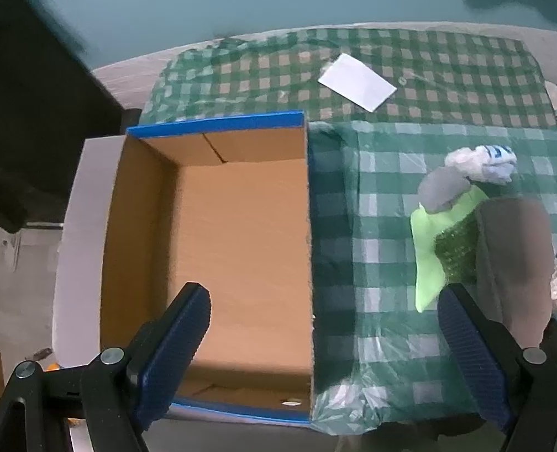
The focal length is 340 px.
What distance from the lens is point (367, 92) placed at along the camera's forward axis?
2.665ft

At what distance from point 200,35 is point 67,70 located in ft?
1.539

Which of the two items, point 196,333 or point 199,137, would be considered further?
point 199,137

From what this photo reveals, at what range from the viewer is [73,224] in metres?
0.492

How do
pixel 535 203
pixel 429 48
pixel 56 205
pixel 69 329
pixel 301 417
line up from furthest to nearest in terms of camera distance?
pixel 56 205 > pixel 429 48 > pixel 69 329 > pixel 535 203 > pixel 301 417

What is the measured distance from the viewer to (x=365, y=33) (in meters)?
0.829

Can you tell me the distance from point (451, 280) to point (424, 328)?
6.7cm

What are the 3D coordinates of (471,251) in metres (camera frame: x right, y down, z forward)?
(0.223, 0.034, 0.348)

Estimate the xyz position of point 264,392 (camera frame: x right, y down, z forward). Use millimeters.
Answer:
(-21, 195, 362)

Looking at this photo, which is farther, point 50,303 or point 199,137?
point 50,303

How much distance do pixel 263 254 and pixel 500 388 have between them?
0.368 meters

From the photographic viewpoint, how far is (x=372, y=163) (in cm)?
42.8

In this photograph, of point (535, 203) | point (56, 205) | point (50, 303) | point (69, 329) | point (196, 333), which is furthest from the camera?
point (50, 303)

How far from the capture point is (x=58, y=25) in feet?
2.479

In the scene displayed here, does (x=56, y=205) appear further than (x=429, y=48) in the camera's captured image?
Yes

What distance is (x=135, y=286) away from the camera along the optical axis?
395 millimetres

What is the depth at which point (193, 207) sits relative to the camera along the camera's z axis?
45.9cm

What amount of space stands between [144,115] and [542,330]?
1.097 meters

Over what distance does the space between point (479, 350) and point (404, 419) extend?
34.1 centimetres

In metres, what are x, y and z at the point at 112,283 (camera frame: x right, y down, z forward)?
(-0.191, 0.069, 0.351)

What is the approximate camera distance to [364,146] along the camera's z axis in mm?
436

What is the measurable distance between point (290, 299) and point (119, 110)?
1.173m

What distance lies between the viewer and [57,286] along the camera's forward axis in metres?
0.467
